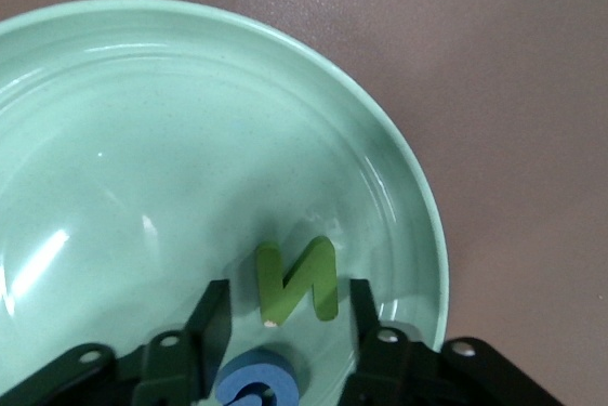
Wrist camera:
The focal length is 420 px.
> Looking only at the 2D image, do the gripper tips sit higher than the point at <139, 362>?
yes
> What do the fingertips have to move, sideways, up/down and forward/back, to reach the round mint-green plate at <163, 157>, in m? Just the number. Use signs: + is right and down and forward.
(-0.043, -0.058, -0.010)
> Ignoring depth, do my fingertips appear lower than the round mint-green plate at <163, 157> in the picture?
yes
